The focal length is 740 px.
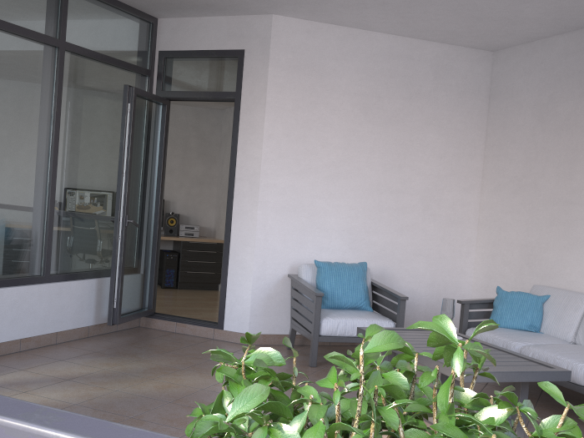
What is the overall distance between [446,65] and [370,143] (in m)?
1.11

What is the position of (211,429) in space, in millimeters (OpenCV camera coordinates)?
(-89, 232, 810)

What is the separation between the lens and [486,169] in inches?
285

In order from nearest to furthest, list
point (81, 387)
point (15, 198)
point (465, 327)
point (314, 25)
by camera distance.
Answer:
point (81, 387) → point (15, 198) → point (465, 327) → point (314, 25)

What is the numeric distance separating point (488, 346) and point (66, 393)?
2.68m

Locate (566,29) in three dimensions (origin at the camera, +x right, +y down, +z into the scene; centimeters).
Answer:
(229, -158, 624)

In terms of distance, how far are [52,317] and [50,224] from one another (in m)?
0.74

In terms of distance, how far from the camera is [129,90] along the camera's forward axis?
6150 millimetres

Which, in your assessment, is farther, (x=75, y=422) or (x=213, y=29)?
(x=213, y=29)

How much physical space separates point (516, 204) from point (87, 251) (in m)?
3.85

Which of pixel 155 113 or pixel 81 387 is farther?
pixel 155 113

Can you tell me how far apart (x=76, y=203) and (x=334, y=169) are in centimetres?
229

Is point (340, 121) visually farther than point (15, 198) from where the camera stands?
Yes

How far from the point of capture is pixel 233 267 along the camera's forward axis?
6.57 metres

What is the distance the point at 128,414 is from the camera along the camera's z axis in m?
4.23

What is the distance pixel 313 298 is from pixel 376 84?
2175mm

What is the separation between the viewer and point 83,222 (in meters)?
6.19

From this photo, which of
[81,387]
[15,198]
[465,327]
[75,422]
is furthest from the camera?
[465,327]

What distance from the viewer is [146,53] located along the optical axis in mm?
6828

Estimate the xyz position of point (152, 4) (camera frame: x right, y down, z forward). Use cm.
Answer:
(-121, -186, 641)

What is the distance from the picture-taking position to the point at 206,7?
6357 mm

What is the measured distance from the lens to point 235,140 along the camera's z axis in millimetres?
6573

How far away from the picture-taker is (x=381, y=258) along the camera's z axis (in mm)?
6952
